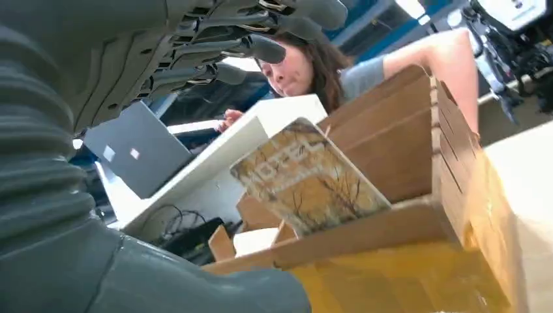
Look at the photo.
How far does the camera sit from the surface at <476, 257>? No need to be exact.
The distance from the camera to the surface at <476, 257> is 10cm.
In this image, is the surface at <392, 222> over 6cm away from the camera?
yes
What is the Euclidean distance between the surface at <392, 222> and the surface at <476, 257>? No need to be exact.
A straight line from the surface at <392, 222> to the surface at <476, 257> would be 3cm long.
